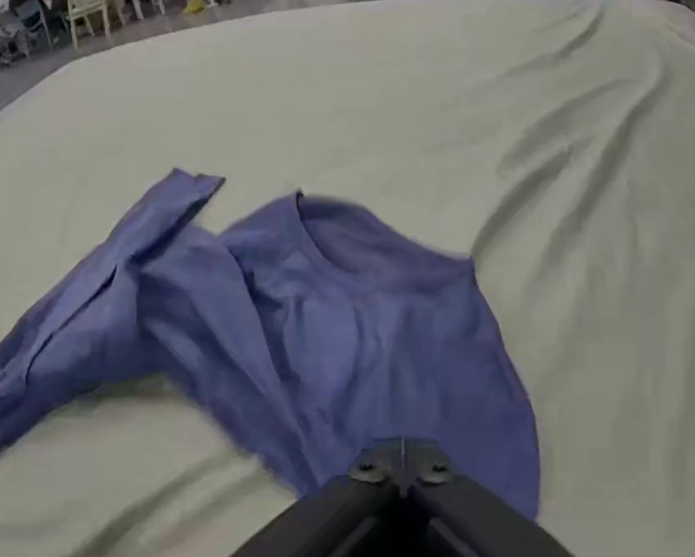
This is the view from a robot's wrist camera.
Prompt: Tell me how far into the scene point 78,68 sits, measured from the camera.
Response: 1243 millimetres

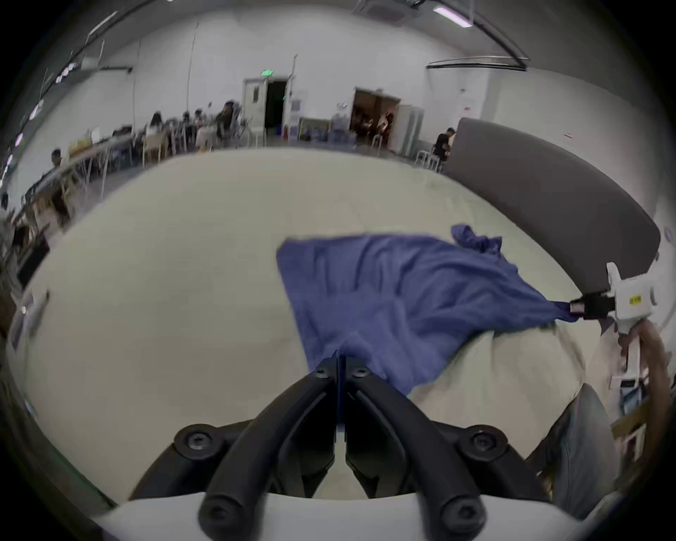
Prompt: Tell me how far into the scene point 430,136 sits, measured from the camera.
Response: 6054 millimetres

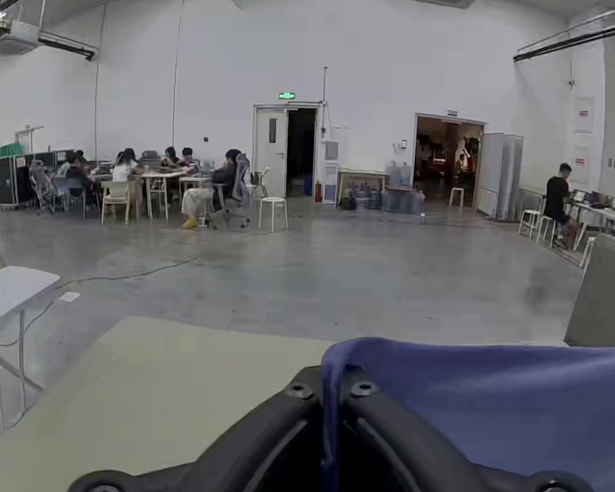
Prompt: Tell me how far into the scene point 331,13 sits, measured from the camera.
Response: 5569 millimetres

